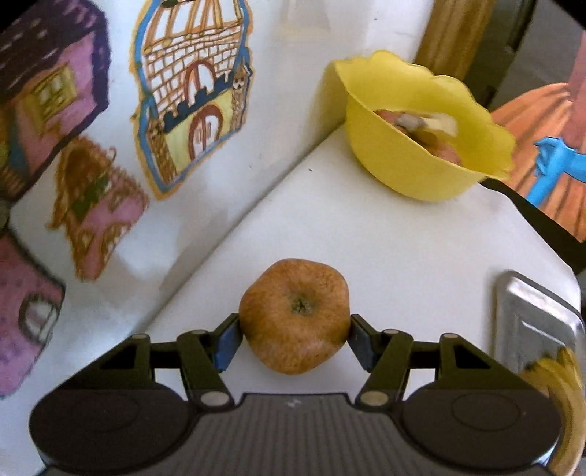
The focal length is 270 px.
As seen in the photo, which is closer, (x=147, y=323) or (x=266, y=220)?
(x=147, y=323)

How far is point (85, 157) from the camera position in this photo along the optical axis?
7.3 centimetres

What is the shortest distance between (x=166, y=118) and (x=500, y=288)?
0.320 meters

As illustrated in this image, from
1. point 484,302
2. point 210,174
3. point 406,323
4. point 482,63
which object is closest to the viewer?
point 210,174

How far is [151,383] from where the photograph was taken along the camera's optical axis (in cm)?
6.2

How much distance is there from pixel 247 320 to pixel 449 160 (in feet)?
0.813

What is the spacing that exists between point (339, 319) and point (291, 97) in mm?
178

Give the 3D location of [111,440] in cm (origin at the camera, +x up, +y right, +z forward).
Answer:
(-4.0, -3.9, 3.8)

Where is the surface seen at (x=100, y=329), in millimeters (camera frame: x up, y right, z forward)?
(-39, -102, 113)

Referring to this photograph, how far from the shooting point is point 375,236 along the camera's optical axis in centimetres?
24.7

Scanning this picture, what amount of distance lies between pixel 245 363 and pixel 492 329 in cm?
23.3

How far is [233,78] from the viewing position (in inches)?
4.97

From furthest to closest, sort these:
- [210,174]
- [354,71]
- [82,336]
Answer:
[354,71]
[210,174]
[82,336]

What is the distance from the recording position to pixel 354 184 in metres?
0.281

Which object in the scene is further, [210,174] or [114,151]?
[210,174]

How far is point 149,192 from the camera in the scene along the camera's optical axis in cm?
11.5

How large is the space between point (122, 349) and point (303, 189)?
222 mm

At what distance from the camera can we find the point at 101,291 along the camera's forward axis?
107 mm

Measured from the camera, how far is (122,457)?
0.112ft

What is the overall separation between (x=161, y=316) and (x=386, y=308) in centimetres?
17.2

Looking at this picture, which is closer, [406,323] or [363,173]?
[406,323]

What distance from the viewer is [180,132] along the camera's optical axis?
11.4cm

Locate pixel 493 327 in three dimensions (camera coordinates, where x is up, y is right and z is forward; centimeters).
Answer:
(-7.2, 20.1, 21.2)
